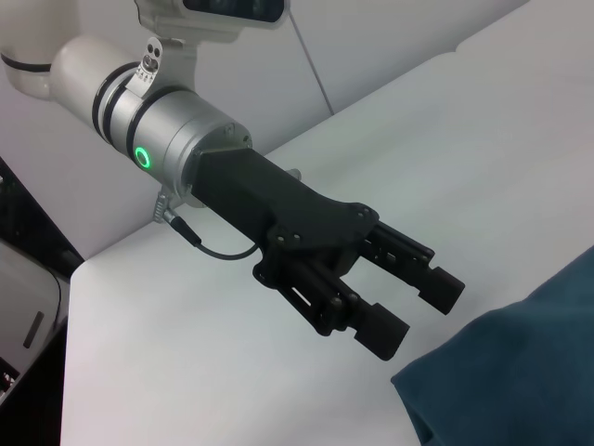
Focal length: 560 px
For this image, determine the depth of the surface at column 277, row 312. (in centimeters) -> about 46.6 centimeters
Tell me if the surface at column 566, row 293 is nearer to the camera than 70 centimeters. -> yep
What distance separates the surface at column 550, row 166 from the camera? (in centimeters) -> about 46.4 centimeters
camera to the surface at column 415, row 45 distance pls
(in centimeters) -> about 75.6 centimeters
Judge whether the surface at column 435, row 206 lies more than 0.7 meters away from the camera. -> nope
